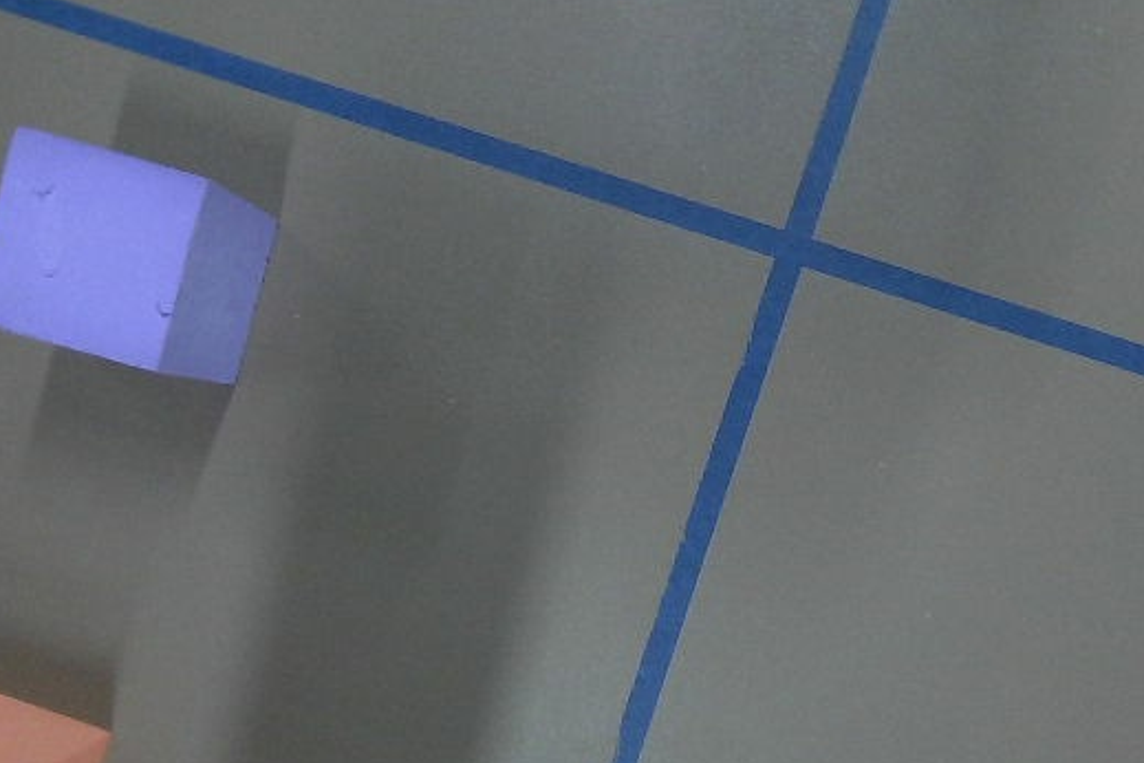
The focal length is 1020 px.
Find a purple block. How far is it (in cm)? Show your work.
Position in the image: (120, 259)
Edges: (98, 353), (150, 164)
Size in pixels = √((150 - 98)² + (353 - 164)²) = 196 px
Real size ≈ 5.8 cm
Depth = focal length × real size / size in pixels = 1020 × 5.8 / 196 = 30.2 cm
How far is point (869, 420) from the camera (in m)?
0.357
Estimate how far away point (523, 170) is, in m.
0.357
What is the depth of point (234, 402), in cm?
36.0
